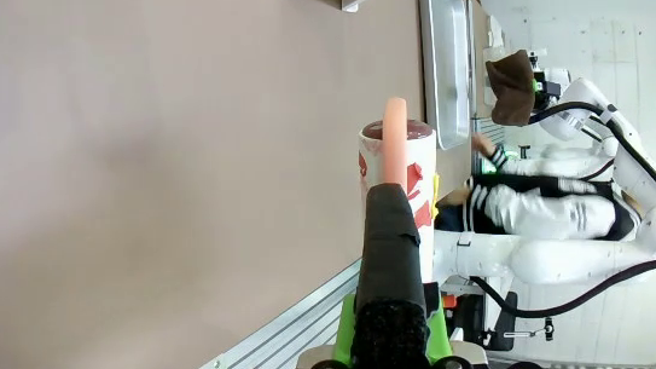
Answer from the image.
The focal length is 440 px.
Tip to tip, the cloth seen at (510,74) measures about 14 cm.
